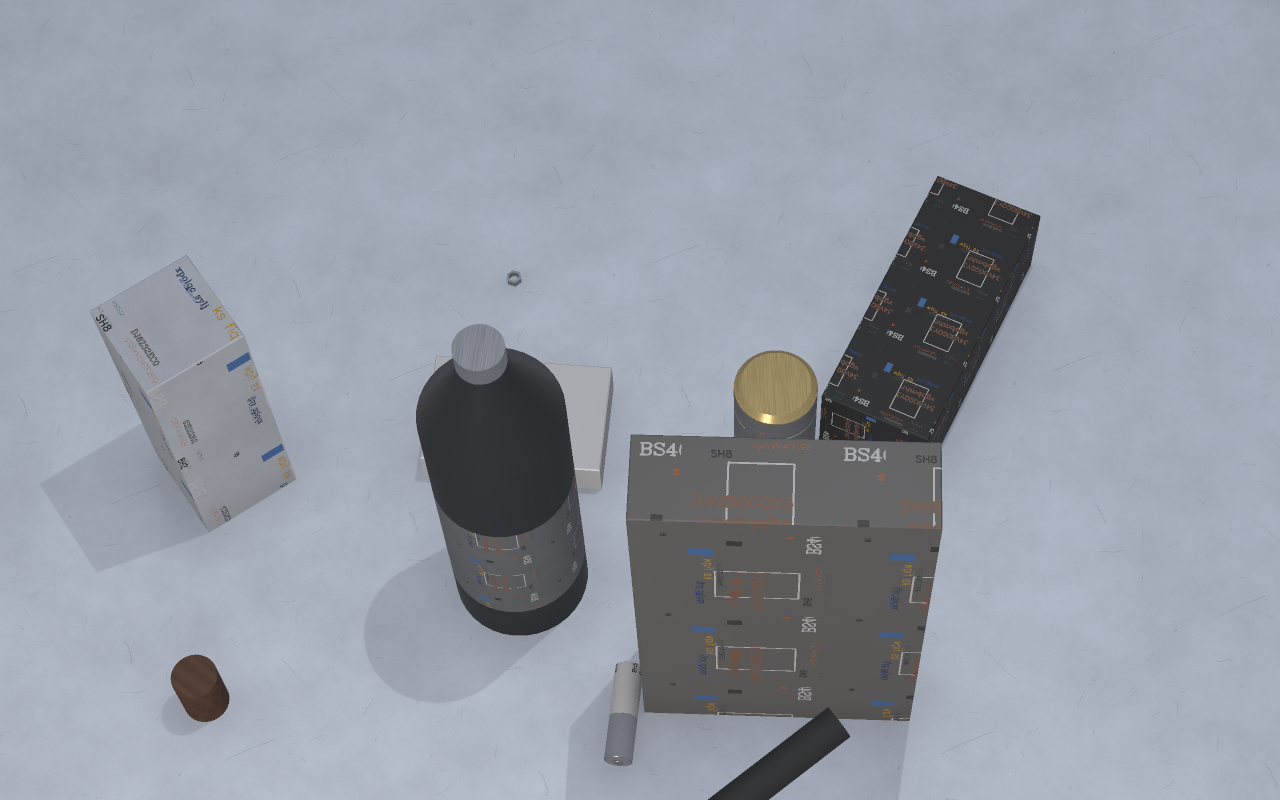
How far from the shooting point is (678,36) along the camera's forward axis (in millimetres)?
1842

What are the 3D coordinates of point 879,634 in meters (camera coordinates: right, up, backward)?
(0.142, -0.139, -1.456)

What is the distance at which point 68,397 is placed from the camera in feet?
5.630

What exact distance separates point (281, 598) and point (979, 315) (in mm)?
502

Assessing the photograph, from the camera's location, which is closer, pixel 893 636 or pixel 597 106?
pixel 893 636

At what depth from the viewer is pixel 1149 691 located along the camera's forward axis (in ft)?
5.202

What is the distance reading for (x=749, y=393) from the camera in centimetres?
154.6

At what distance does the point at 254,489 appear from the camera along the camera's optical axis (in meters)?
1.655

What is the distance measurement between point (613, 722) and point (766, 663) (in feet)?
0.405

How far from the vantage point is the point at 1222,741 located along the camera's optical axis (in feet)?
5.144

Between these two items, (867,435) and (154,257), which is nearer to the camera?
(867,435)

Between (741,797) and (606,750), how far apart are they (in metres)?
0.162

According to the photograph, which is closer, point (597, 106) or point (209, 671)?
point (209, 671)

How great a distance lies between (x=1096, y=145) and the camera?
1.783m

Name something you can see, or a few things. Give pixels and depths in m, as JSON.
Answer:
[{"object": "box", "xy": [931, 319], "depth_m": 1.643}]

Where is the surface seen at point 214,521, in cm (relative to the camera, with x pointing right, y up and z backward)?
(-28.6, -8.2, -165.5)

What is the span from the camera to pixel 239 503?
65.23 inches

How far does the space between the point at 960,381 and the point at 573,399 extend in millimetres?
260
